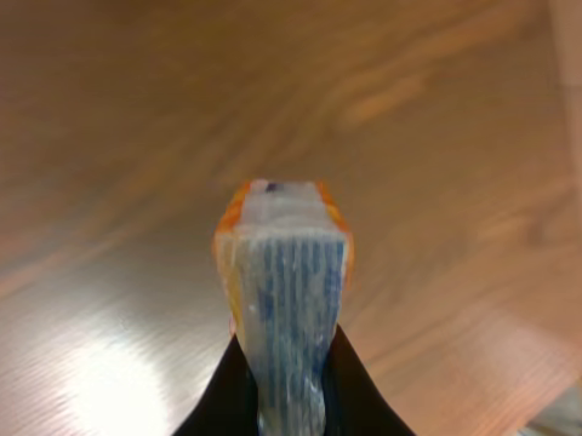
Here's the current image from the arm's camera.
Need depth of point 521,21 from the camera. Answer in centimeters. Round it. 39cm
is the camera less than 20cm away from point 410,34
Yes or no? no
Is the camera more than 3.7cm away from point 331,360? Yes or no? yes
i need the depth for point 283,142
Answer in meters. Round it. 0.31m
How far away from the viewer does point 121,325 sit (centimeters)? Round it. 29cm
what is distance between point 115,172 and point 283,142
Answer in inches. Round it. 5in
